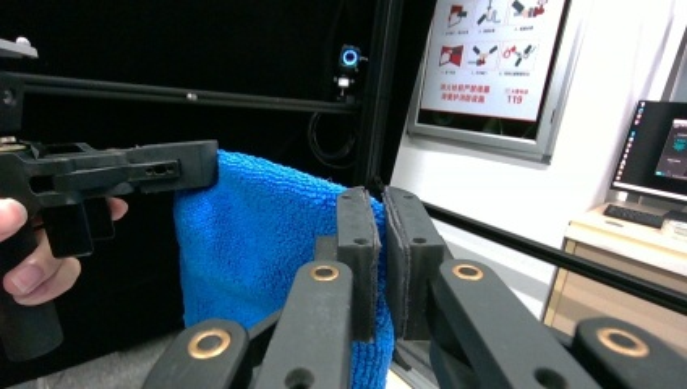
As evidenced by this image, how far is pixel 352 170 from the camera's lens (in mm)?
1530

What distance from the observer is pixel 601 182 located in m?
1.337

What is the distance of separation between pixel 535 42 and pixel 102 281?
164.6 cm

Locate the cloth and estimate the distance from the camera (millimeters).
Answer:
[261, 243], 164 millimeters

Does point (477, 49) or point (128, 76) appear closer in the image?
point (128, 76)

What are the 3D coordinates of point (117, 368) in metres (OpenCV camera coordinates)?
(-0.825, 0.639, 1.278)

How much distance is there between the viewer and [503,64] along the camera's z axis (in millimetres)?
1258

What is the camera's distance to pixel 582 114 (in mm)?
1146

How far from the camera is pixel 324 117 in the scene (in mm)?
1431

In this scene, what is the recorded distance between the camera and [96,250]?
1.110 m

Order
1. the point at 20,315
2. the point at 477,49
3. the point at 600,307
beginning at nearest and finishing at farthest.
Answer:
the point at 20,315, the point at 600,307, the point at 477,49

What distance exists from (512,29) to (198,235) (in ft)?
4.478

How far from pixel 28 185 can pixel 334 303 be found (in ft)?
0.545

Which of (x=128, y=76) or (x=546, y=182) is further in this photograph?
(x=546, y=182)

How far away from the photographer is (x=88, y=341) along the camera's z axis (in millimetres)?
1192

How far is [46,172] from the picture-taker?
15.3 centimetres

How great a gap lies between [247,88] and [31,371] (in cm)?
113.4

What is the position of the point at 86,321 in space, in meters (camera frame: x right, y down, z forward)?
(-0.857, 0.427, 1.168)
